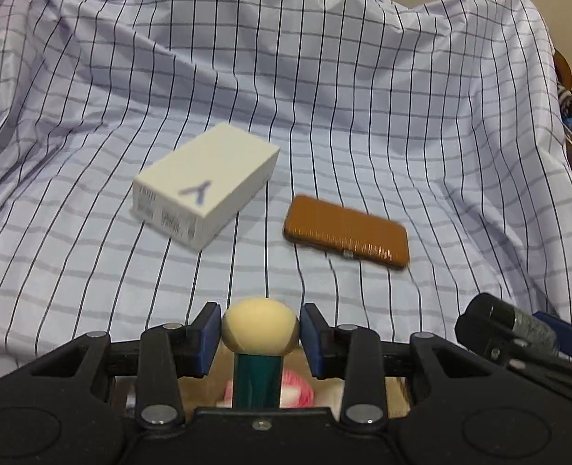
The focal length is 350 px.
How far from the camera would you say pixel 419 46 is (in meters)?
0.516

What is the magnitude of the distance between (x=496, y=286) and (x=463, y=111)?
0.346 metres

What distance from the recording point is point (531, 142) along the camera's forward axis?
0.379m

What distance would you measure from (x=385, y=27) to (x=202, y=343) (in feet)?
1.867

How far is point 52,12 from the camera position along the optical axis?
0.380 m

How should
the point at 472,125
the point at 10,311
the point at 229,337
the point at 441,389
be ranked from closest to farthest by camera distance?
the point at 441,389, the point at 229,337, the point at 10,311, the point at 472,125

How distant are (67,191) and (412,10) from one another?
0.611 meters

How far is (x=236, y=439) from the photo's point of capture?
0.175 ft

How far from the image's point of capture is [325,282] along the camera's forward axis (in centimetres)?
34.6

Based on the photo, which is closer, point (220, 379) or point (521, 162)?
point (220, 379)

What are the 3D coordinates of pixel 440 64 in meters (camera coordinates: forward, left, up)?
(0.511, -0.273, 0.289)

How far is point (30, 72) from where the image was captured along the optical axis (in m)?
0.355

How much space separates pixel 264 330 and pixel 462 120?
1.955 feet

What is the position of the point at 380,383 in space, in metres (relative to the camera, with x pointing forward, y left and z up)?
(0.071, -0.022, -0.034)

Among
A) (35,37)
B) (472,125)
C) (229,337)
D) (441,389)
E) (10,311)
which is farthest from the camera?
(472,125)

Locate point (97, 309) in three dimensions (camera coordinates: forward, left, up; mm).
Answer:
(280, 172, -71)

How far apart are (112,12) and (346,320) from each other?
0.565 m

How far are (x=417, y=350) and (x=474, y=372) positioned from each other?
18mm

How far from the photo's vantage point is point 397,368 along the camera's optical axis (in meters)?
0.095

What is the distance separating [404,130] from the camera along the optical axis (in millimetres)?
578

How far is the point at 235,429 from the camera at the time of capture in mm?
56

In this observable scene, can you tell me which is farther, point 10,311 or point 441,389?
point 10,311

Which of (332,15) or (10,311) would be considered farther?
(332,15)
